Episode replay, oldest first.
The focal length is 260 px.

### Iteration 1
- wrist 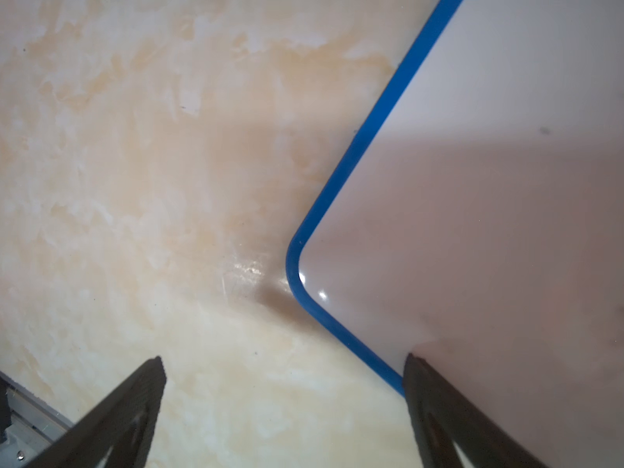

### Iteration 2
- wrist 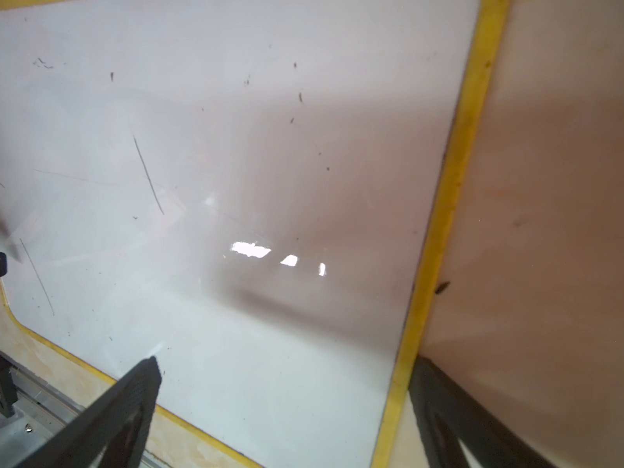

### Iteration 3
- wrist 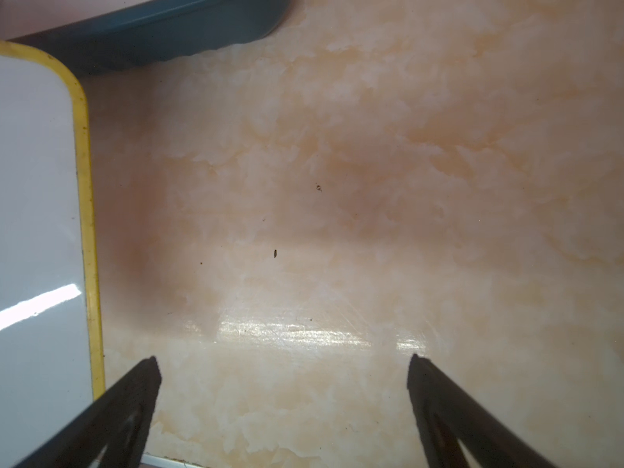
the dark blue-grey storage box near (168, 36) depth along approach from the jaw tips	17 cm.
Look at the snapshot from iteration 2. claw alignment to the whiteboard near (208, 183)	Left: 3 cm; up: 5 cm.
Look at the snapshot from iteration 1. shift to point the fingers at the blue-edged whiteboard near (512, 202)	Right: 7 cm; up: 6 cm.
